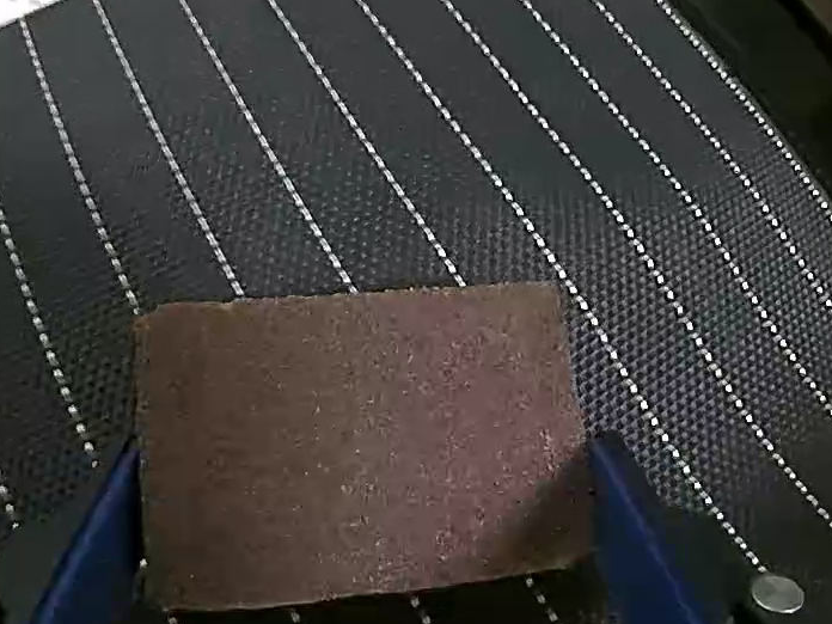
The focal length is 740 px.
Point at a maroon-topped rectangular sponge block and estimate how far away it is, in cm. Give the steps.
Position in the image: (396, 438)
Edge pixels: (142, 460), (584, 433)
Span in the image = √((584 − 142)² + (460 − 433)²) = 443 px
Real span ≈ 6.9 cm
Distance from the camera = focal length × real span / span in the image = 740 × 6.9 / 443 = 11.5 cm
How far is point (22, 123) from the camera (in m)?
0.158
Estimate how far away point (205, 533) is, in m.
0.101
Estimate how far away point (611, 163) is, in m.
0.164
